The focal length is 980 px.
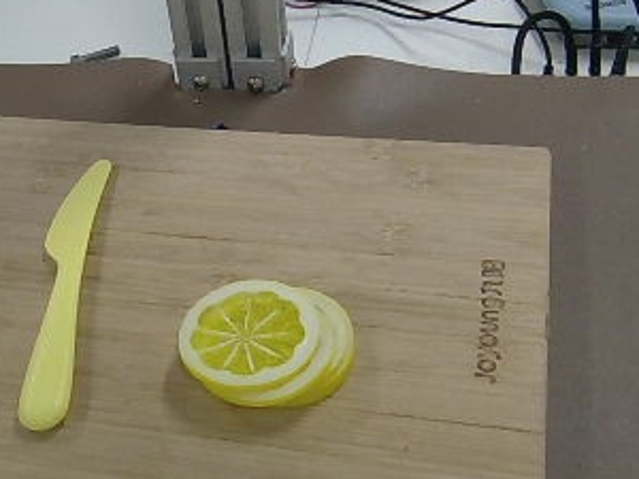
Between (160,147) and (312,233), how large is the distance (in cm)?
10.8

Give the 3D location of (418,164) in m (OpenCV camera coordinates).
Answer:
(0.049, -0.038, 0.505)

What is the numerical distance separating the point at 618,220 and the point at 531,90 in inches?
4.31

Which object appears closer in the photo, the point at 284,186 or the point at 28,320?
the point at 28,320

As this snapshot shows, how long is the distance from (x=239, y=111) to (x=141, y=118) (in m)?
0.058

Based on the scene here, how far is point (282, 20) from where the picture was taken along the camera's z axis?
555 mm

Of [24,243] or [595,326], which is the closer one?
[595,326]

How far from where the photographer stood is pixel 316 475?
0.378 m

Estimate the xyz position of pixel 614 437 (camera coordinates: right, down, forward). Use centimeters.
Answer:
(11.6, 7.9, 40.3)

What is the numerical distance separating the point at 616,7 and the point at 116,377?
50.6 centimetres

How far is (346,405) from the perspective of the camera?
0.400m

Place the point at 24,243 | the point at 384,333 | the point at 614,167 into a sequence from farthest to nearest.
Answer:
1. the point at 614,167
2. the point at 24,243
3. the point at 384,333

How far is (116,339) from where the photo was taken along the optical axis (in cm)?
43.0

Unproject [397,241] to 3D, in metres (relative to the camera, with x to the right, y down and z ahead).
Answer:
(0.036, 0.001, 0.465)

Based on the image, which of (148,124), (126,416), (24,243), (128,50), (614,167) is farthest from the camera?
(128,50)

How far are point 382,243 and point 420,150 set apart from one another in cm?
7.1

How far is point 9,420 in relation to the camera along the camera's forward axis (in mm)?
401

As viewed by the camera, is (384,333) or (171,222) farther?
(171,222)

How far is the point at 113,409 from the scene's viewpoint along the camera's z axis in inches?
15.86

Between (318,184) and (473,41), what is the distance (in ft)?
1.101

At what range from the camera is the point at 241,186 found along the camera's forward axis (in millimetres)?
500

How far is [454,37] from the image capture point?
792 millimetres

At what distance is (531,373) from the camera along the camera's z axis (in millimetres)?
407
